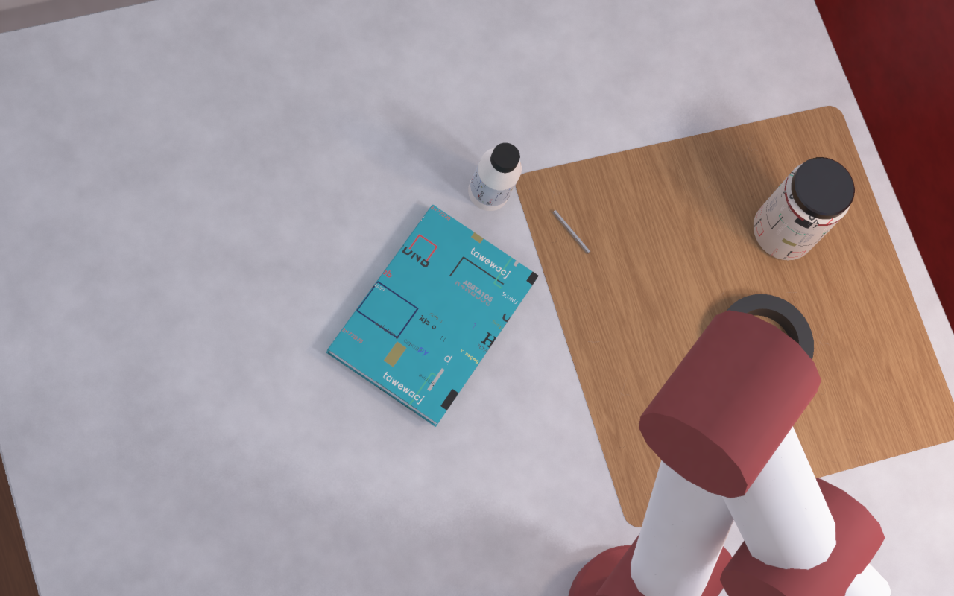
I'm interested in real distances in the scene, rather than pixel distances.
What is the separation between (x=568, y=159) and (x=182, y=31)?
17.99 inches

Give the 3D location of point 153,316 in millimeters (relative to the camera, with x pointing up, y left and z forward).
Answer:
(-19, 343, 2010)

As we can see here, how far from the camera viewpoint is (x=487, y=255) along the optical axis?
2087 millimetres

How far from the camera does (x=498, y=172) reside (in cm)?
204.1

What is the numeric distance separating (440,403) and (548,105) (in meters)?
0.39

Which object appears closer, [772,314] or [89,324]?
[89,324]

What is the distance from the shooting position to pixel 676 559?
5.500 ft

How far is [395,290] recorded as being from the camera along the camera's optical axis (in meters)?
2.05

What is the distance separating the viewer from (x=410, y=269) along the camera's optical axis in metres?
2.06

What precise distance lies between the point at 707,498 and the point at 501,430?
534mm

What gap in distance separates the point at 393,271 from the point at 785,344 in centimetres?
71.8

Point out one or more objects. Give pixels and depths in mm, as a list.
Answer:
- jar (804, 208): 2042 mm

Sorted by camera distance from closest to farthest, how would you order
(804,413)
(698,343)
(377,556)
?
(698,343) → (377,556) → (804,413)

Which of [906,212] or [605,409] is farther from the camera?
[906,212]

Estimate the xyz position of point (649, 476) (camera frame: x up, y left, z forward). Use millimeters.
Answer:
(-193, -187, 2052)

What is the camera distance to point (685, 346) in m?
2.11

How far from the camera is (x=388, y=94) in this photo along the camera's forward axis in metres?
2.15

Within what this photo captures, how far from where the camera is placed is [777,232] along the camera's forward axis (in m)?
2.11
